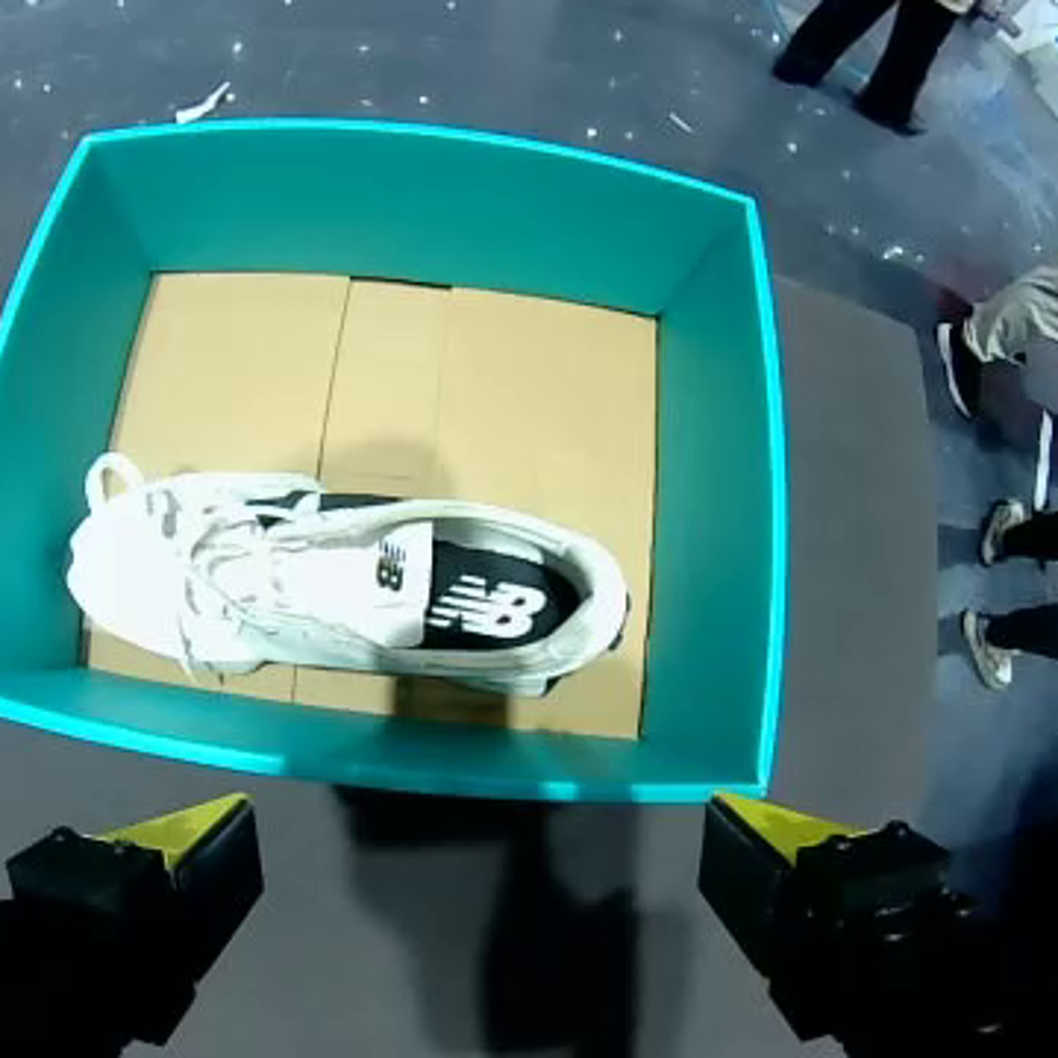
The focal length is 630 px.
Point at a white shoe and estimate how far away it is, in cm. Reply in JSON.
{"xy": [365, 592], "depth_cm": 25.8}
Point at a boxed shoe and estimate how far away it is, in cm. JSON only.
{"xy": [295, 577], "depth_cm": 26.2}
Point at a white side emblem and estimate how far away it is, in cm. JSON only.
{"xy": [474, 615], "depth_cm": 31.6}
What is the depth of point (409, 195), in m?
0.295
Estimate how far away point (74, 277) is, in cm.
25.9
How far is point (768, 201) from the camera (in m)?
1.400
